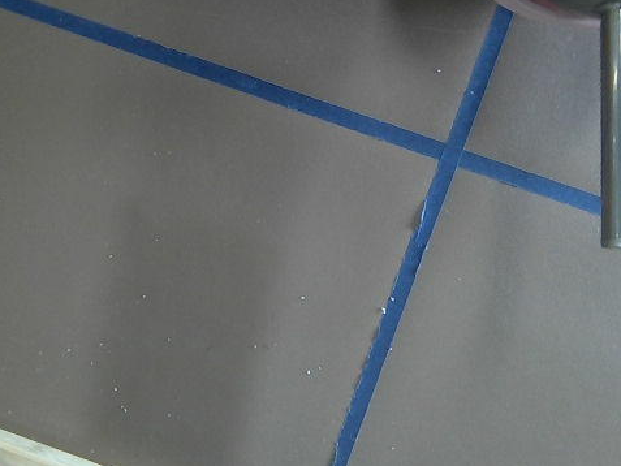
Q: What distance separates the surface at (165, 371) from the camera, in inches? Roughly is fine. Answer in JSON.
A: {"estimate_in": 14}
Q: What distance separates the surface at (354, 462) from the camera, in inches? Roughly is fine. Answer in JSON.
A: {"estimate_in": 14}
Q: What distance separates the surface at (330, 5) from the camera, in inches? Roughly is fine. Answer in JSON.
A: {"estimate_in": 13}
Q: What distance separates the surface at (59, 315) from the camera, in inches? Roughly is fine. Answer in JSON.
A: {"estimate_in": 14}
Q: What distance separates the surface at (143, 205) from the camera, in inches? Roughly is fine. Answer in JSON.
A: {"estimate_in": 13}
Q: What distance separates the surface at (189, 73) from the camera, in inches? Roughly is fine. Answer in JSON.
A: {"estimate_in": 13}
